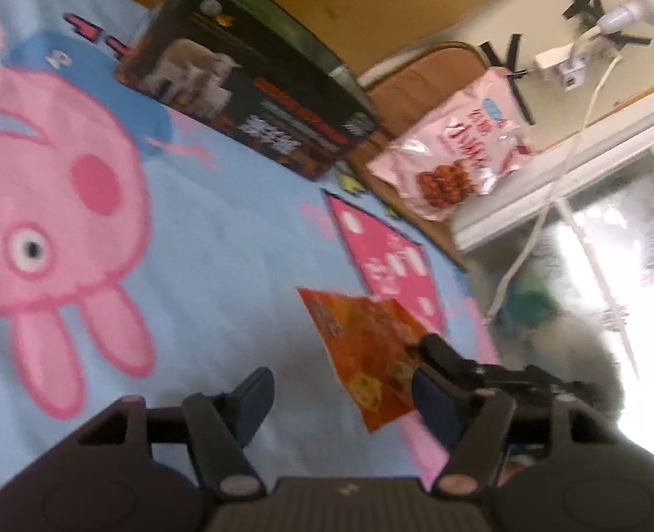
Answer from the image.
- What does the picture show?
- A black gripper near a small orange packet, over a light blue cloth with pink cartoon characters, with a dark box, a pink bag and a window beyond.
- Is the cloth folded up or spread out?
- It is spread out.
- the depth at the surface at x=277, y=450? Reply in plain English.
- The surface at x=277, y=450 sits about 156 mm away.
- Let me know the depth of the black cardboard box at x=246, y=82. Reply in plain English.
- It's 220 mm away.
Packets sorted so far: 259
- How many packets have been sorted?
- 259 packets
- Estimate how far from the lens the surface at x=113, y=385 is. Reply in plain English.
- The depth is 113 mm.
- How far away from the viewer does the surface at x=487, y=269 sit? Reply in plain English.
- That's 738 mm.
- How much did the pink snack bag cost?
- Can't tell from the photo.
